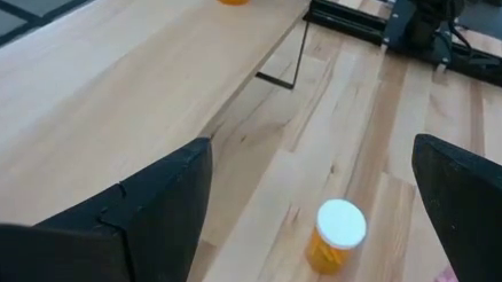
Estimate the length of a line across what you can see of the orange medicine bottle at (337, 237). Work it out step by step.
Physical span ≈ 4.0 cm
Opposite edges: (313, 230), (358, 244)
Apparent span = √((358 - 313)² + (244 - 230)²) = 47 px
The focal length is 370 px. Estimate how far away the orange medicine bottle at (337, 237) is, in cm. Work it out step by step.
Depth = focal length · physical span / apparent span = 370 · 4.0 / 47 = 31.5 cm
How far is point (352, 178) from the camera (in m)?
0.453
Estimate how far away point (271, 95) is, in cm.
54.5
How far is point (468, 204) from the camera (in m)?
0.080
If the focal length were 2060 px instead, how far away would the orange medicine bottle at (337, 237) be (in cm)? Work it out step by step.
Depth = focal length · physical span / apparent span = 2060 · 4.0 / 47 = 175.3 cm
